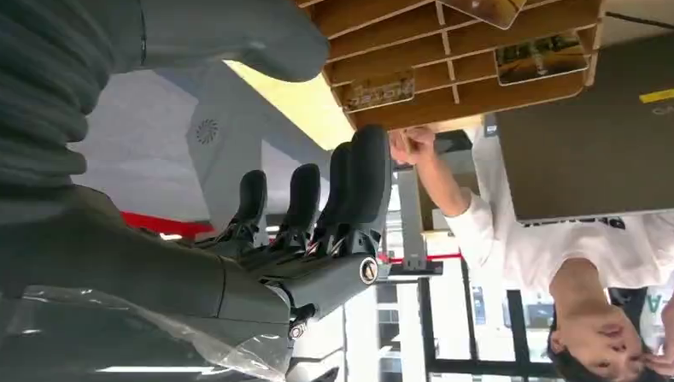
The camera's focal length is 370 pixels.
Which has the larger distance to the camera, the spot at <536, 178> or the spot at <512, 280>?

I think the spot at <512, 280>.

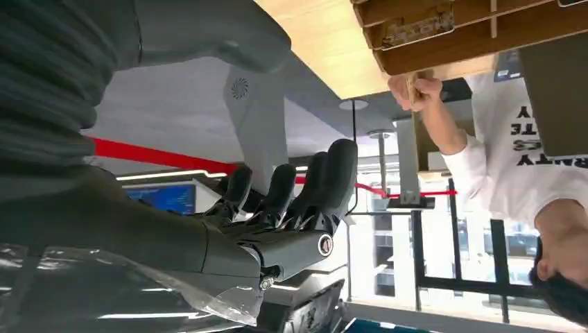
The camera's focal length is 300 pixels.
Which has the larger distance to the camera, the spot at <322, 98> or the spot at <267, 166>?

I think the spot at <322, 98>.

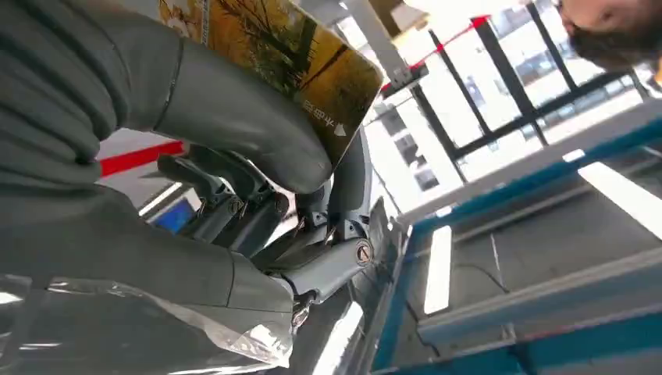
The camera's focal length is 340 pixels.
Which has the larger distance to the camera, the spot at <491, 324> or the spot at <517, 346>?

I think the spot at <491, 324>.

